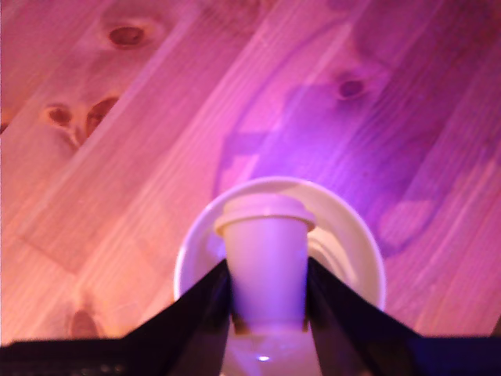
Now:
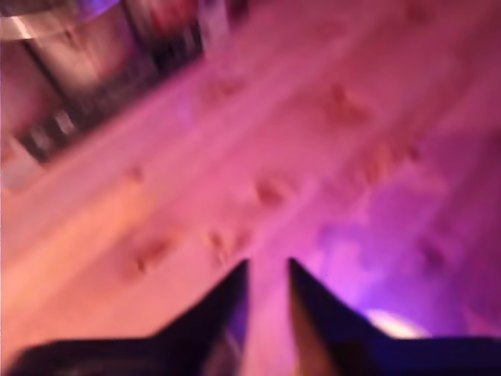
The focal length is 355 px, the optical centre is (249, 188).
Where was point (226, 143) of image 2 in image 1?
out of view
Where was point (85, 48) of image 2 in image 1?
out of view
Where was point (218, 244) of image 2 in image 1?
[64, 121]
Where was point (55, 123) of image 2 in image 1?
out of view
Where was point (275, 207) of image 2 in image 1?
[140, 53]
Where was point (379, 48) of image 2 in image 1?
out of view
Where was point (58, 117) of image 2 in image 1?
out of view
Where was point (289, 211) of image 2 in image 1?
[160, 58]
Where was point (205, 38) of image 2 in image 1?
out of view
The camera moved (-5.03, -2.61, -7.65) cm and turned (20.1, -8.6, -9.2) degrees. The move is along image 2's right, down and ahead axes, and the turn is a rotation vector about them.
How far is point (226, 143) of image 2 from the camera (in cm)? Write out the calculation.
Match in image 1: out of view, so can't triangulate
Depth by eye ≈ 37.1 cm
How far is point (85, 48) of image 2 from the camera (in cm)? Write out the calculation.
Match in image 1: out of view, so can't triangulate
Depth by eye ≈ 32.5 cm
